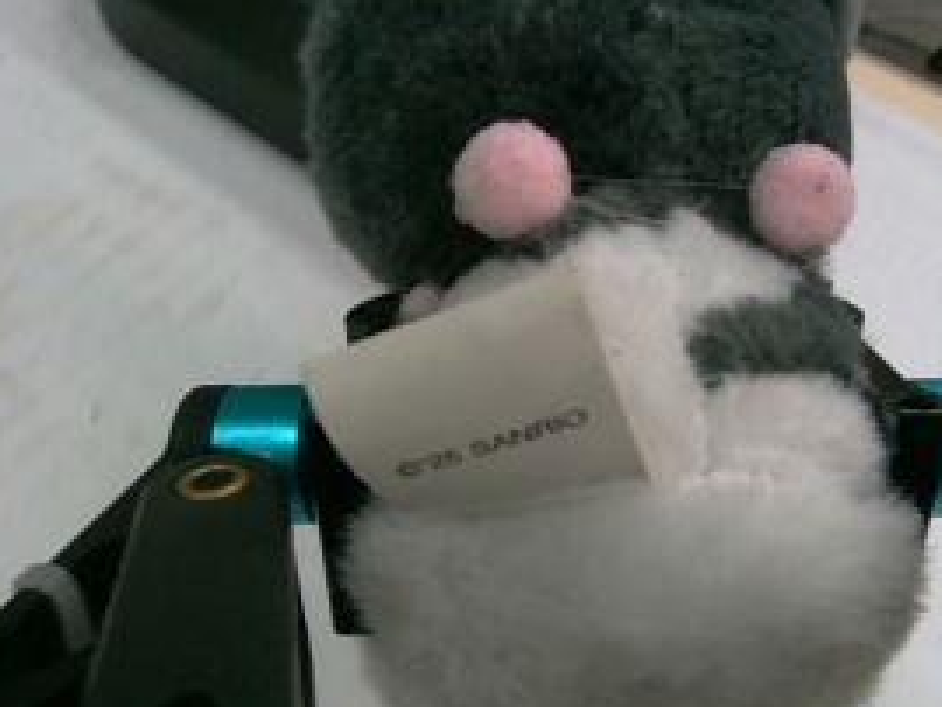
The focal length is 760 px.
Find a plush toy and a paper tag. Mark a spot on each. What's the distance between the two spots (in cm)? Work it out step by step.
Plush toy: at (583, 117), depth: about 8.5 cm
Paper tag: at (467, 404), depth: about 7.4 cm
Difference across the image: about 3.4 cm
Depth difference = 8.5 - 7.4 = 1.1 cm
Total distance = sqrt(difference across the image^2 + depth difference^2) = sqrt(3.4^2 + 1.1^2) = 3.6 cm
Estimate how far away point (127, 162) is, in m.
0.237
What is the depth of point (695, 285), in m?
0.081
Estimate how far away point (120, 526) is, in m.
0.078
